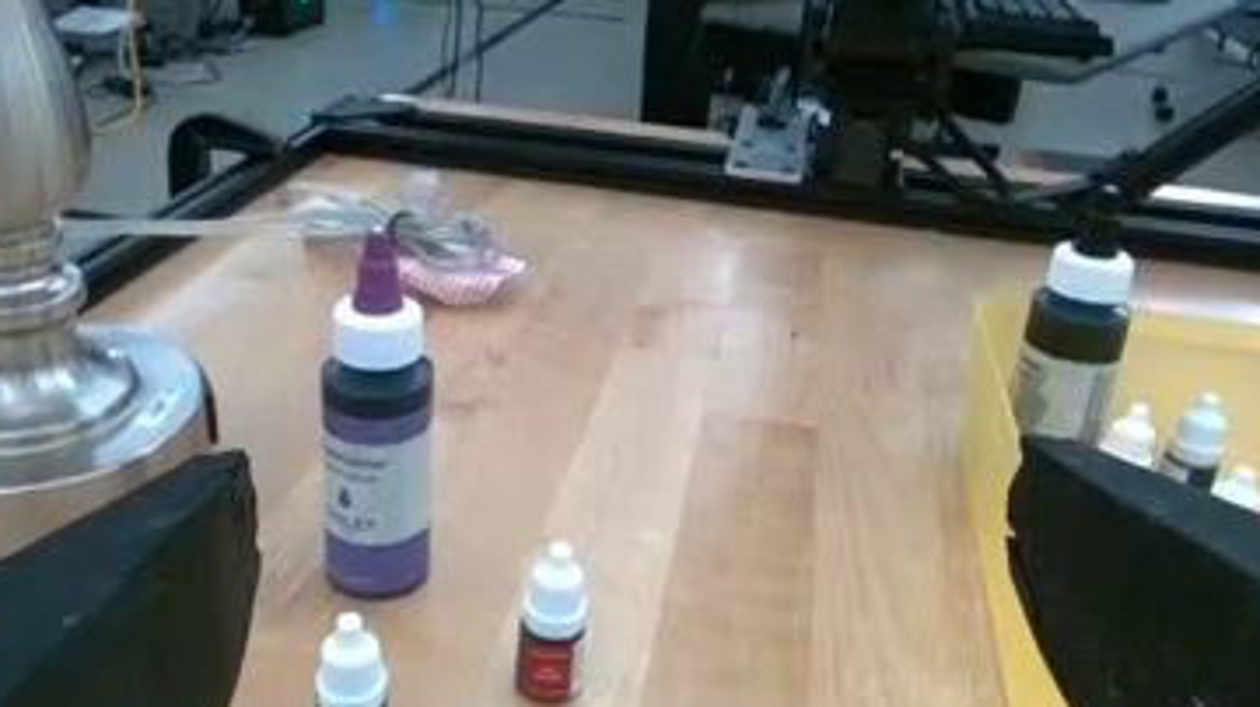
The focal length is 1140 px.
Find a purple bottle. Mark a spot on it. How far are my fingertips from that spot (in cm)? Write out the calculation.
Where the fingertips would meet: at (625, 472), depth ≈ 11.0 cm
Purple bottle: at (376, 456), depth ≈ 33.9 cm
Forward = object depth - fingertip depth = 33.9 - 11.0 = 22.9 cm
Right of the fingertips ≈ -5.3 cm
Down from the fingertips ≈ 3.5 cm
Straight-line distance = sqrt(forward^2 + right^2 + down^2) = sqrt(22.9^2 + (-5.3)^2 + 3.5^2) = 23.8 cm
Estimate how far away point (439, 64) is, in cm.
382.9
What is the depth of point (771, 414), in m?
0.49
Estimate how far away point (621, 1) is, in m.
4.45
